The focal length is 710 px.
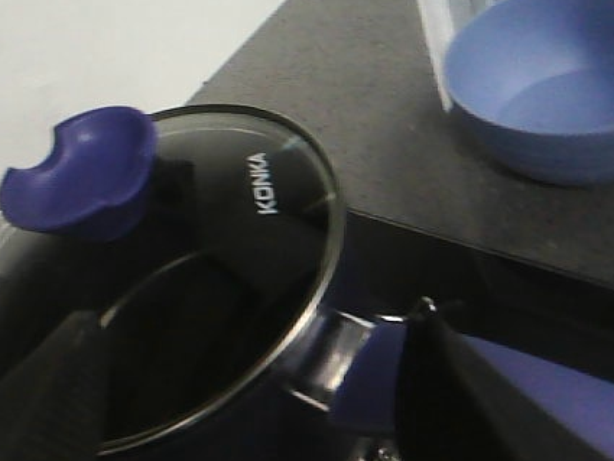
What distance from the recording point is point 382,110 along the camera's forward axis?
1.719ft

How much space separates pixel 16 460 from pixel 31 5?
46.3cm

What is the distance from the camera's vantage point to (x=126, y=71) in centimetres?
55.1

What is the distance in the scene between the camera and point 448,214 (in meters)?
0.437

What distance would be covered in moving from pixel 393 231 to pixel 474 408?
1.148 feet

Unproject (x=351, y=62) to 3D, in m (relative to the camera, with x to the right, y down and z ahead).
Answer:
(0.037, -0.136, 0.574)

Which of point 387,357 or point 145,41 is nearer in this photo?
point 387,357

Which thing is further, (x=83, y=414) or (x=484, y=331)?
(x=484, y=331)

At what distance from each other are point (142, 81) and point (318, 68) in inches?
5.73

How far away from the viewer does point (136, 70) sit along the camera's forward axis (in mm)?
559

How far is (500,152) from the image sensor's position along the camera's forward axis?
16.45 inches

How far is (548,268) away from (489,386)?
0.317 meters

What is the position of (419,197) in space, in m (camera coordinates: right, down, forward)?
(0.071, -0.021, 0.454)

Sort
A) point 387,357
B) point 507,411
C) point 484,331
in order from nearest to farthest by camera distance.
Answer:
point 507,411
point 387,357
point 484,331

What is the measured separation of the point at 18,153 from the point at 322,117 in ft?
0.740

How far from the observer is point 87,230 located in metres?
0.241

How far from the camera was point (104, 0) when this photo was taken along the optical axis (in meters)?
0.518

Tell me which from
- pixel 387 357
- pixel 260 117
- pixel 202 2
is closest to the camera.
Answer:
pixel 387 357

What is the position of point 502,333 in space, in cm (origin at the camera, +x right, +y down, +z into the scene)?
(9.7, 5.1, 37.4)

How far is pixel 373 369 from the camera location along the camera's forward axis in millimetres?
227

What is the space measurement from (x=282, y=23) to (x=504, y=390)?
59.5 centimetres

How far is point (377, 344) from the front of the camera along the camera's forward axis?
0.232 m

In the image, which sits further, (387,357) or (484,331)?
(484,331)
